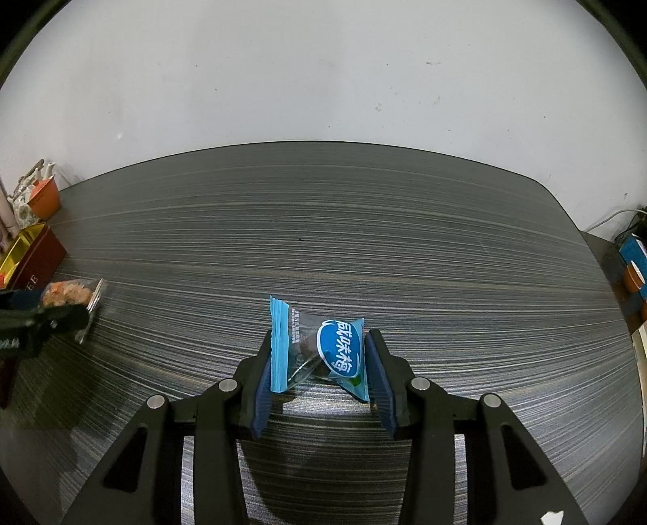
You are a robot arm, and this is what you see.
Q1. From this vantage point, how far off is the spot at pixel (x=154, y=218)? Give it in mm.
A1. 209 millimeters

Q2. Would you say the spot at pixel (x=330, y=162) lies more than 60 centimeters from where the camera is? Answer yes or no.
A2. no

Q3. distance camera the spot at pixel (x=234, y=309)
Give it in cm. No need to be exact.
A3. 14 centimeters

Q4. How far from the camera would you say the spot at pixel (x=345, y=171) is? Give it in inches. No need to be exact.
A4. 10 inches

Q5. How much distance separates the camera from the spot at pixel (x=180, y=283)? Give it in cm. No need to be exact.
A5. 16 centimeters

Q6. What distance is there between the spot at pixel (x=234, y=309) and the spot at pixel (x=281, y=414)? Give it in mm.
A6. 68 millimeters

